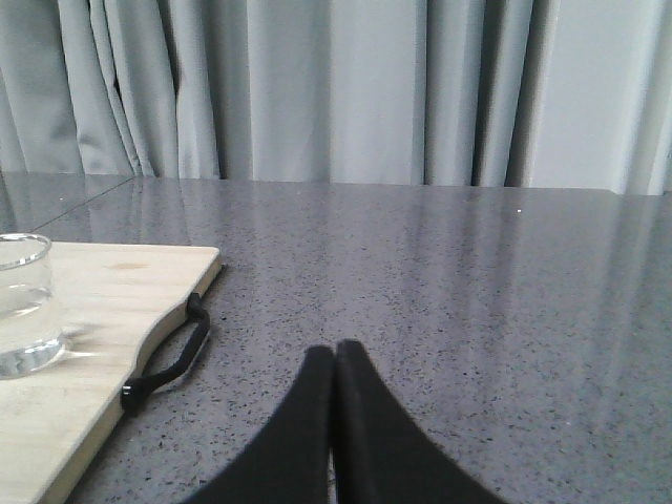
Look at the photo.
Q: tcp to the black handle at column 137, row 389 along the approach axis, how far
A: roughly 121 mm
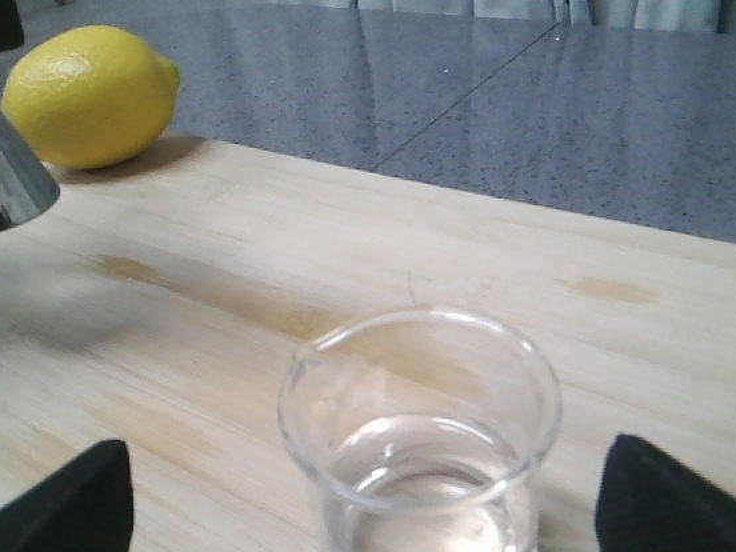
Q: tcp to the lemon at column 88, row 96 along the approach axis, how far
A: roughly 227 mm
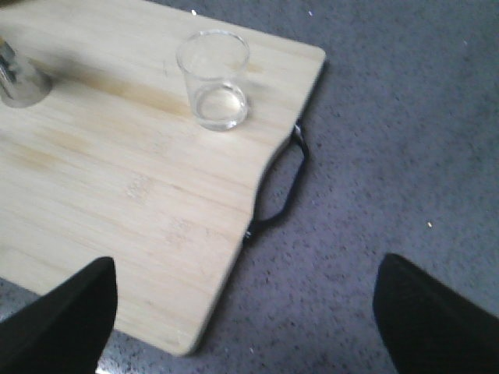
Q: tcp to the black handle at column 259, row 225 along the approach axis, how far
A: roughly 137 mm
